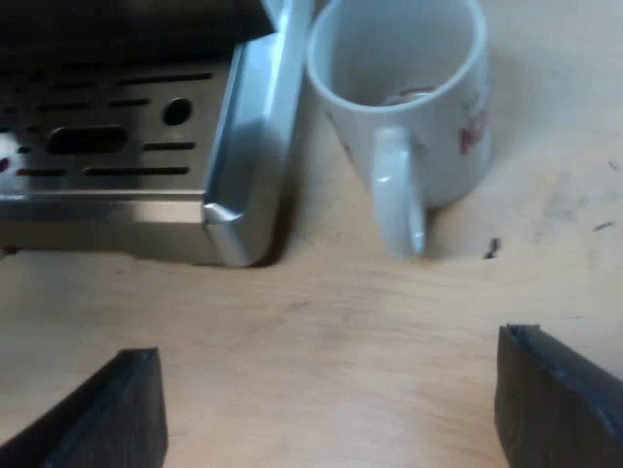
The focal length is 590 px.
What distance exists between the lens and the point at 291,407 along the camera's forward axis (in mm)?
309

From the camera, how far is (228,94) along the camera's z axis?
337mm

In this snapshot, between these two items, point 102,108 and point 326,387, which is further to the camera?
point 102,108

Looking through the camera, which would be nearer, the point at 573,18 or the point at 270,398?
the point at 270,398

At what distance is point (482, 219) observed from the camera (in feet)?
1.067

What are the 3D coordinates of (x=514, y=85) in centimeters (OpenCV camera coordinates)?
(11.6, -9.5, 35.7)

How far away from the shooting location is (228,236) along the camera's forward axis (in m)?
0.314

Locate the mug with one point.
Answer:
[410,98]

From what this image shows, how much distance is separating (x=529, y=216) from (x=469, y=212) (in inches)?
1.21

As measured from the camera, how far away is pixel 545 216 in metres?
0.316

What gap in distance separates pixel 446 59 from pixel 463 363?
0.155 meters

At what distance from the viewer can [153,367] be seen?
0.109 m

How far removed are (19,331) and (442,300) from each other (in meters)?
0.261

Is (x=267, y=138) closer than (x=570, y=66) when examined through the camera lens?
Yes

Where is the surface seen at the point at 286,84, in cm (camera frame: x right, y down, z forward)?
(-2.0, -9.5, 35.3)

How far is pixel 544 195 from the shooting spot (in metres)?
0.322

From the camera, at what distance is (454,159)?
297 mm

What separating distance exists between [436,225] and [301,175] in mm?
92
